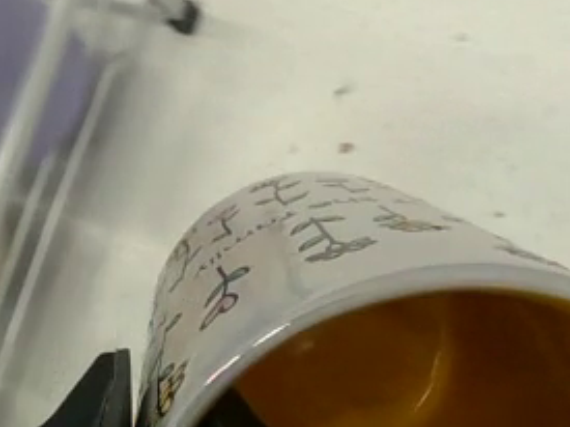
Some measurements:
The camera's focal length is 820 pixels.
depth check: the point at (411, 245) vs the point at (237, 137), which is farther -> the point at (237, 137)
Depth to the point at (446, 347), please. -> 18.8 centimetres
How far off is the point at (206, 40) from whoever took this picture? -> 40.3 centimetres
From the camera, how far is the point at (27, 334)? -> 40.0 centimetres
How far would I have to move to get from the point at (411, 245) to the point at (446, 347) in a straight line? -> 7.9 centimetres
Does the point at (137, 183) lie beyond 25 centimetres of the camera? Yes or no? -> yes
